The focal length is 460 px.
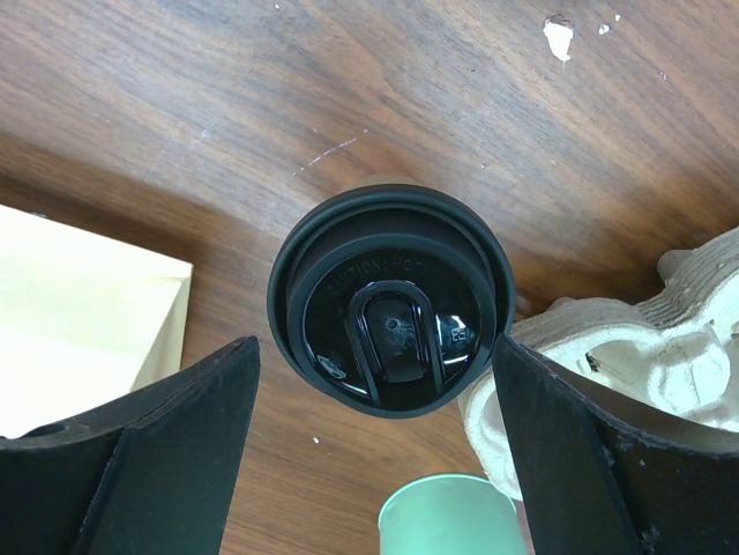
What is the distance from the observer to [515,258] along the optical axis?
25.6 centimetres

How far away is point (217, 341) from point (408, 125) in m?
0.17

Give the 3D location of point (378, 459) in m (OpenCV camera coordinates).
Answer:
(0.000, 0.124, 0.323)

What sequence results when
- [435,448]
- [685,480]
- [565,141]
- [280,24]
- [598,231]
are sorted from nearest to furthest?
1. [685,480]
2. [280,24]
3. [565,141]
4. [598,231]
5. [435,448]

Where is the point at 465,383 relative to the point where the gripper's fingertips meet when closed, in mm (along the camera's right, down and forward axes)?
(32, 17, 11)

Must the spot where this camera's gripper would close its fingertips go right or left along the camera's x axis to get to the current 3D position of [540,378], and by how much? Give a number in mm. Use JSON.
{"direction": "right", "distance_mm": 39}

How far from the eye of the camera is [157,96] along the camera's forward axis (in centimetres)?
21.6

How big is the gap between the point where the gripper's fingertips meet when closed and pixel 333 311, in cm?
1.6

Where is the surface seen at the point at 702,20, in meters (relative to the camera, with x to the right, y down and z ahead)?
(0.147, -0.120, 0.204)

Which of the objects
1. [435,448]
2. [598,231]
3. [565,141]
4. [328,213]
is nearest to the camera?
[328,213]

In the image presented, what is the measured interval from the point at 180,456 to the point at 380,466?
25.8 centimetres

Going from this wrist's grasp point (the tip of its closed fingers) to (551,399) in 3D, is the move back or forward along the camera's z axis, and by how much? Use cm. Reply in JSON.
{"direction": "back", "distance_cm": 5.1}

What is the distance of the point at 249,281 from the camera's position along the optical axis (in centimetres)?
26.0

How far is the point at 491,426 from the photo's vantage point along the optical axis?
8.94 inches

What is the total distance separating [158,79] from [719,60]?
0.870 feet

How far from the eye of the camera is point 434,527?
11.70 inches

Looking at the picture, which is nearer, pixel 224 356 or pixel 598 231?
pixel 224 356

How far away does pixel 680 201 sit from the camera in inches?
9.53

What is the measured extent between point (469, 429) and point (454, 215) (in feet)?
0.40

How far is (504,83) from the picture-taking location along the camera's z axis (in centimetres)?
21.5

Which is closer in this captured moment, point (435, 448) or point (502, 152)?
point (502, 152)

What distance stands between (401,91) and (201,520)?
192mm

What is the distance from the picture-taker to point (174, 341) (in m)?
0.26

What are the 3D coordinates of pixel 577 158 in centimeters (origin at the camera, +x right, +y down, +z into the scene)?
(10.2, -6.4, 23.1)

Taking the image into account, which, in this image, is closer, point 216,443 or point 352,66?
point 216,443

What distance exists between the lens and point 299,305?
14.7 centimetres

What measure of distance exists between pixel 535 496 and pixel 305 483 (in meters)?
0.26
